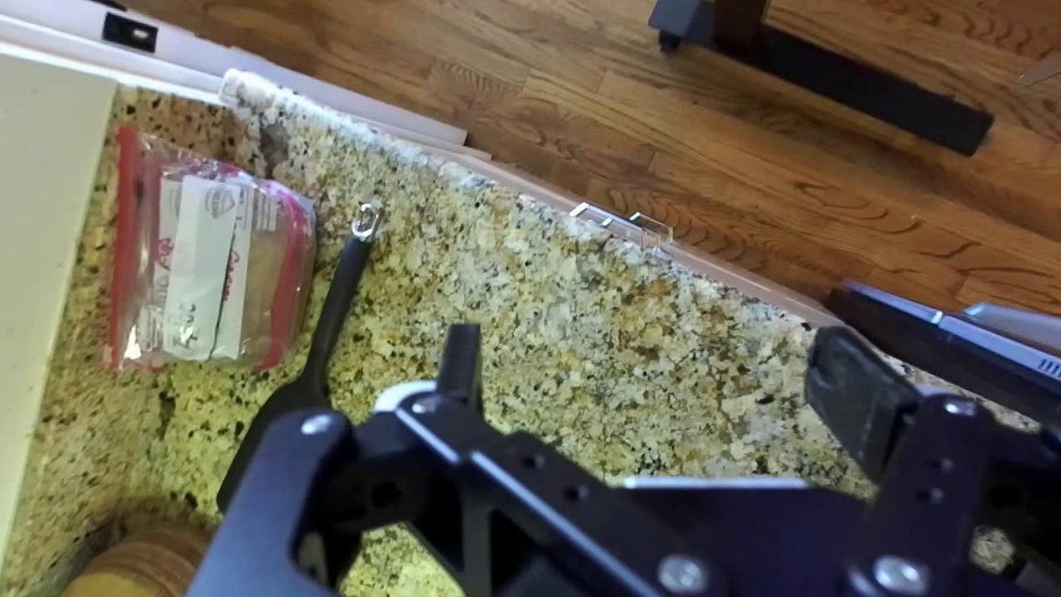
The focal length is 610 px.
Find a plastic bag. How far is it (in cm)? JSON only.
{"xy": [215, 245], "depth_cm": 51.1}
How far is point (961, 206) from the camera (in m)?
1.23
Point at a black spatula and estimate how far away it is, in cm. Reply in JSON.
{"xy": [300, 395], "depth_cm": 58.6}
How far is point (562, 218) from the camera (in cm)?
50.7
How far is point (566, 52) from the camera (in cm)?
139.5
